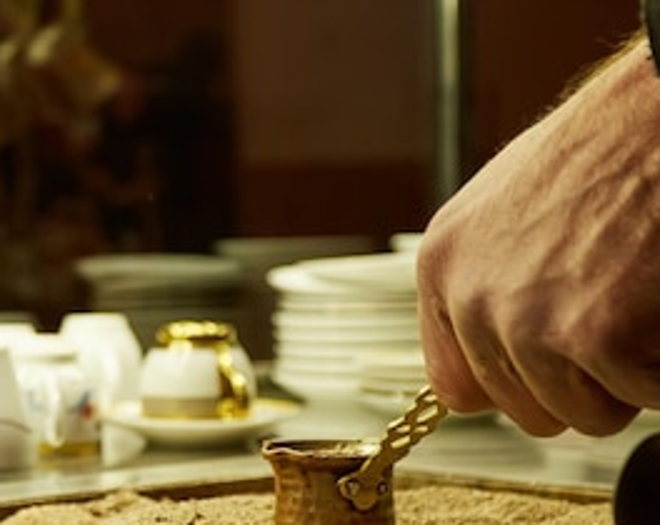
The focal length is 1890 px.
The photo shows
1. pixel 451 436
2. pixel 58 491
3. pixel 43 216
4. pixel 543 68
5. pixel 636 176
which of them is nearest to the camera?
pixel 636 176

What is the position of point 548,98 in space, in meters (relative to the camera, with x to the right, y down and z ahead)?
(0.46, -0.35, 4.07)

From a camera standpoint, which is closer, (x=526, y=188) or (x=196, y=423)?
(x=526, y=188)

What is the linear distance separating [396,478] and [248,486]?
0.51 ft

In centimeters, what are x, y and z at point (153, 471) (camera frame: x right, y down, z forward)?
(-18, 21, 187)

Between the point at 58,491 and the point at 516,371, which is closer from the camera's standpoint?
the point at 516,371

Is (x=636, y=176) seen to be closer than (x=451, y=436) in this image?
Yes

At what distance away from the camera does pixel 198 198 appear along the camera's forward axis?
314cm

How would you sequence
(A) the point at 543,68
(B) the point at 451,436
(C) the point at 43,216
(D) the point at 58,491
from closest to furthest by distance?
1. (D) the point at 58,491
2. (B) the point at 451,436
3. (C) the point at 43,216
4. (A) the point at 543,68

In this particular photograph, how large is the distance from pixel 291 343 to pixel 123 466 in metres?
0.67

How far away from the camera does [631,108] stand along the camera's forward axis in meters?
1.02

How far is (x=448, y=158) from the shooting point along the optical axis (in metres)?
2.92

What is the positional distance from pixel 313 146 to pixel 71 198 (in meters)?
0.66

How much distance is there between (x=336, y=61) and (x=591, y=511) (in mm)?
1980

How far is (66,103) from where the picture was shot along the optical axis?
9.65 ft

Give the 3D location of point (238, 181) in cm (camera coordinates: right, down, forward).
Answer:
(-16, -14, 324)

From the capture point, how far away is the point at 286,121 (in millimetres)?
3400

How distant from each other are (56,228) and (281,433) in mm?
830

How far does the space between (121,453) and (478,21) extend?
215 centimetres

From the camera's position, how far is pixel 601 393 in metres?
1.08

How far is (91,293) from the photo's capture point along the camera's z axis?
9.60 ft

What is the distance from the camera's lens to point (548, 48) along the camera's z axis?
13.4ft

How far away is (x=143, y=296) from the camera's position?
296 centimetres
